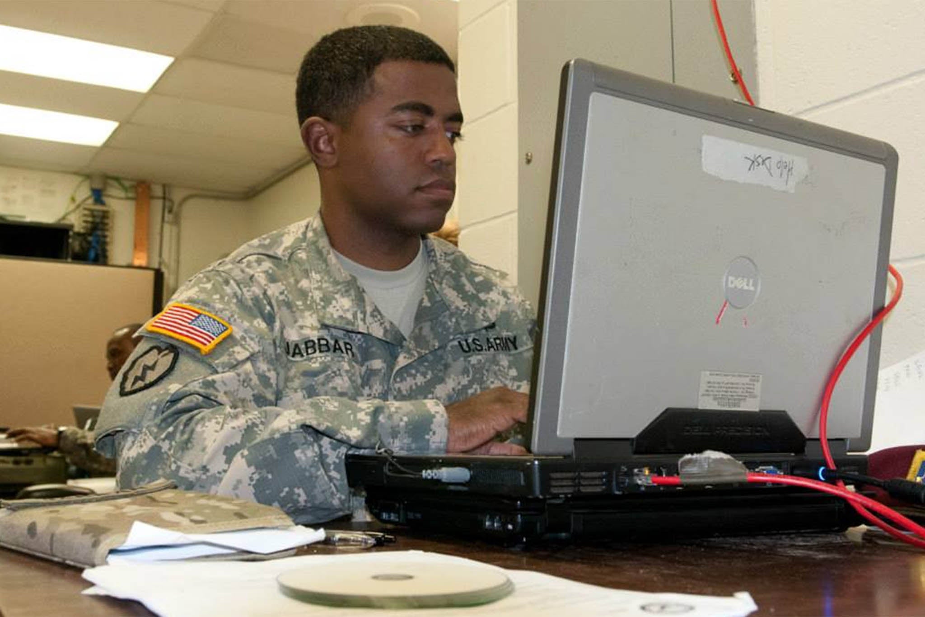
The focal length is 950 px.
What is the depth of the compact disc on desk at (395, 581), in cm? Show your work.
Opposite edges: (277, 584), (514, 584)
True size: about 12.1 cm
Apparent size = 514 - 277 = 237 px
Depth = focal length * true size / apparent size = 950 * 12.1 / 237 = 48.5 cm
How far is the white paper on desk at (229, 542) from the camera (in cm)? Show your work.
Opposite edges: (124, 541), (324, 538)
True size: about 13.4 cm
Apparent size = sqrt((324 - 124)^2 + (541 - 538)^2) = 200 px
Depth = focal length * true size / apparent size = 950 * 13.4 / 200 = 63.6 cm
